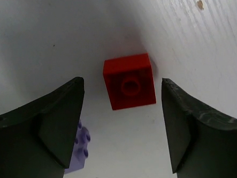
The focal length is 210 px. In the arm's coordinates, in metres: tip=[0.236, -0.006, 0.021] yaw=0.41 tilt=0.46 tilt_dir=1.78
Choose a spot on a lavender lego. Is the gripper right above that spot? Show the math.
Lavender lego: at (82, 149)
Going straight down, the gripper lands at: (121, 82)
Gap right in the image ≈ -0.033 m
Gap up in the image ≈ -0.056 m
Image right, in the arm's axes = (cos(yaw), sin(yaw)) = (cos(0.41), sin(0.41)) = (0.917, 0.399)
Image up, in the arm's axes = (-sin(yaw), cos(yaw)) = (-0.399, 0.917)
Move = gap right · image right + gap up · image up = -0.033 · (0.917, 0.399) + (-0.056) · (-0.399, 0.917) = (-0.008, -0.065) m
Target = tip + move = (0.236, -0.006) + (-0.008, -0.065) = (0.228, -0.071) m
Length of the move = √((-0.008)² + (-0.065)²) = 0.065 m
Lined up (within 0.02 m)? 0.065 ≥ 0.02, so no
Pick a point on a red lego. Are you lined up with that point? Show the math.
Red lego: at (129, 81)
Going straight down, the gripper lands at: (121, 82)
Gap right in the image ≈ 0.005 m
Gap up in the image ≈ 0.003 m
Image right, in the arm's axes = (cos(yaw), sin(yaw)) = (cos(0.41), sin(0.41)) = (0.917, 0.399)
Image up, in the arm's axes = (-sin(yaw), cos(yaw)) = (-0.399, 0.917)
Move = gap right · image right + gap up · image up = 0.005 · (0.917, 0.399) + 0.003 · (-0.399, 0.917) = (0.003, 0.005) m
Target = tip + move = (0.236, -0.006) + (0.003, 0.005) = (0.239, -0.001) m
Length of the move = √(0.003² + 0.005²) = 0.006 m
Lined up (within 0.02 m)? 0.006 < 0.02, so yes
